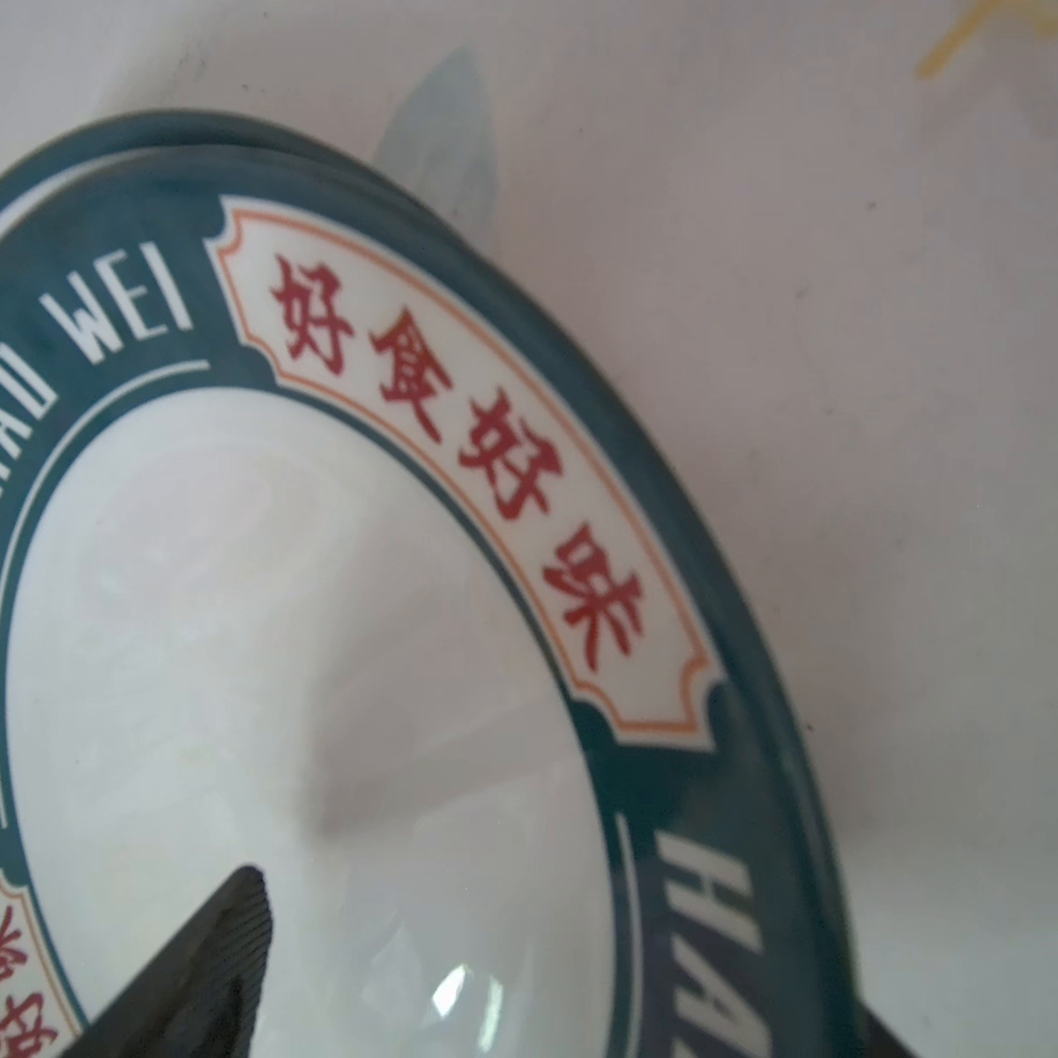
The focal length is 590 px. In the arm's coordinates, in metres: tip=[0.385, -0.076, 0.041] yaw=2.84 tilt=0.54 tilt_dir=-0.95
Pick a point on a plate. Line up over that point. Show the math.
Plate: at (219, 368)
Going straight down, the gripper lands at: (533, 810)
Offset right in the image ≈ -0.046 m
Offset up in the image ≈ 0.079 m
Image right, in the arm's axes = (cos(yaw), sin(yaw)) = (cos(2.84), sin(2.84)) = (-0.955, 0.297)
Image up, in the arm's axes = (-sin(yaw), cos(yaw)) = (-0.297, -0.955)
Move = offset right × image right + offset up × image up = -0.046 × (-0.955, 0.297) + 0.079 × (-0.297, -0.955) = (0.020, -0.089) m
Target = tip + move = (0.385, -0.076) + (0.020, -0.089) = (0.405, -0.165) m
Distance to move = √(0.020² + (-0.089)²) = 0.091 m
Lined up already (within 0.02 m)? 0.091 ≥ 0.02, so no
